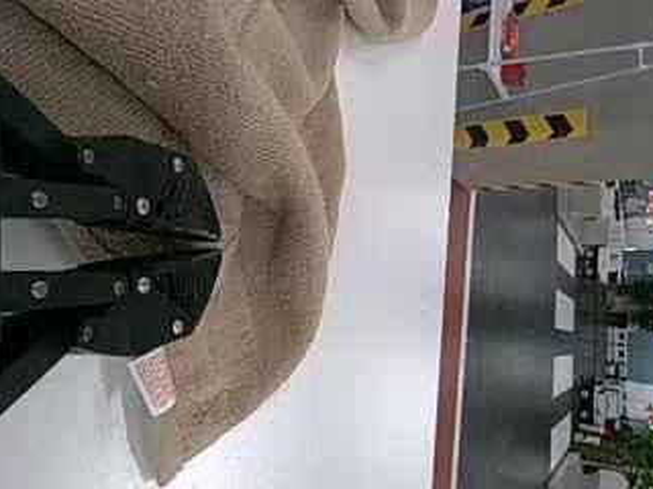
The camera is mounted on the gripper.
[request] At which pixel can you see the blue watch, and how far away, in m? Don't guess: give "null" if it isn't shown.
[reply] null
